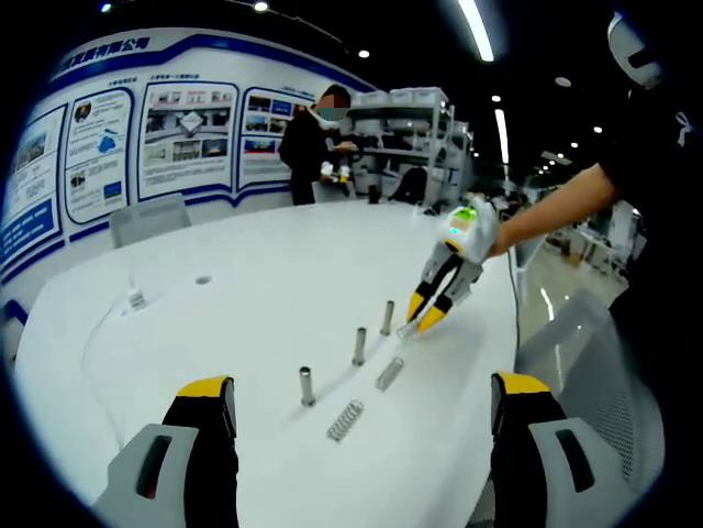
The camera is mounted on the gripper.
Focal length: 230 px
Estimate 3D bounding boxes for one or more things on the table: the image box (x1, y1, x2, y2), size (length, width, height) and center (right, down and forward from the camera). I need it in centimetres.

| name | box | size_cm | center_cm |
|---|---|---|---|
| metal cylindrical rod | [300, 366, 315, 407] | [1.2, 1.1, 5.7] | [-4.7, 13.2, 21.7] |

